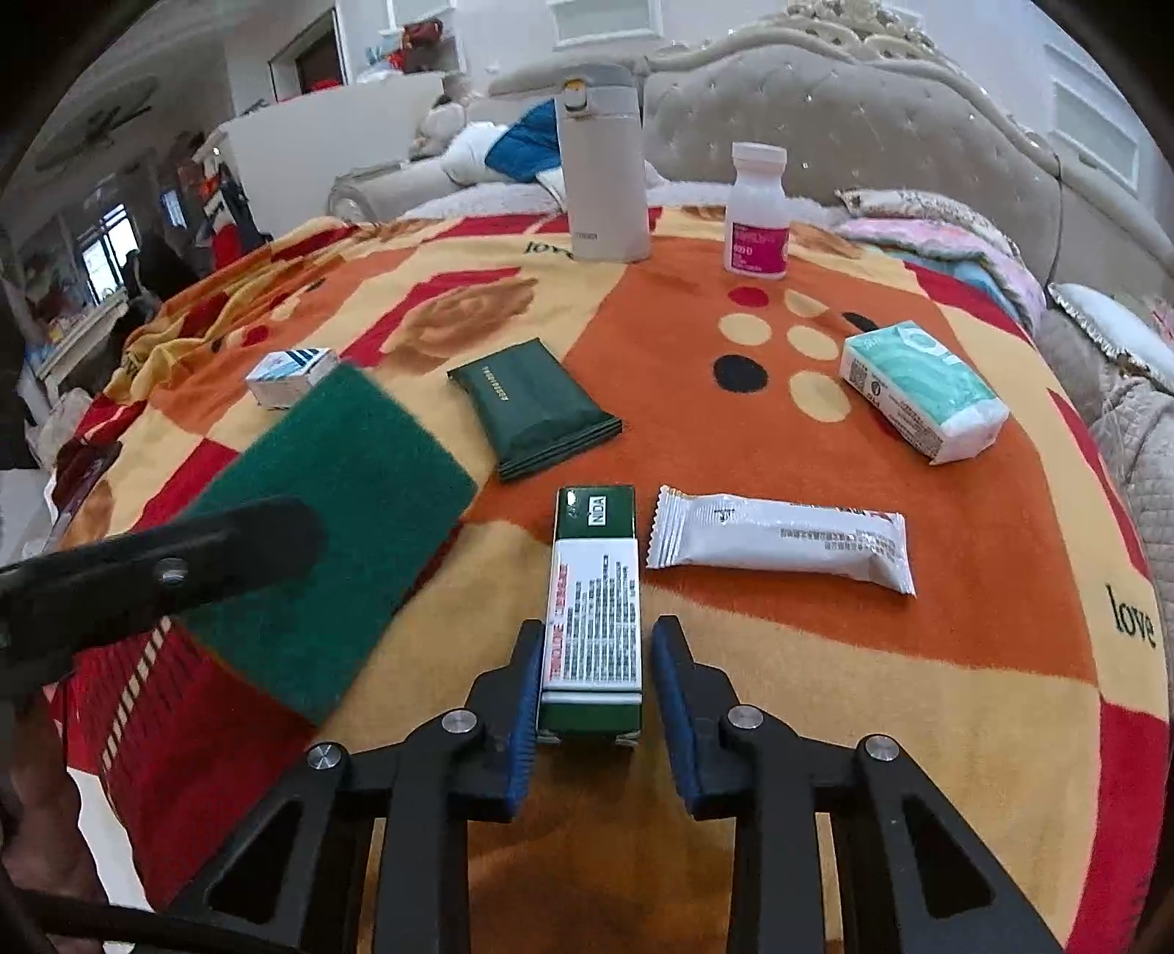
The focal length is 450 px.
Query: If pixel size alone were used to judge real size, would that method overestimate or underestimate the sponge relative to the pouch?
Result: overestimate
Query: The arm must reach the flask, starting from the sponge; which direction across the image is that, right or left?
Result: right
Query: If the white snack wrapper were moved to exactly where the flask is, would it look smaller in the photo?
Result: yes
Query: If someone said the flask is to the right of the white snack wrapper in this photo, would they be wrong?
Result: yes
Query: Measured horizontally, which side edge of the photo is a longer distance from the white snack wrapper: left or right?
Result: left
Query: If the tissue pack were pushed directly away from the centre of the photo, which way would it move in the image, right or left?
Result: right
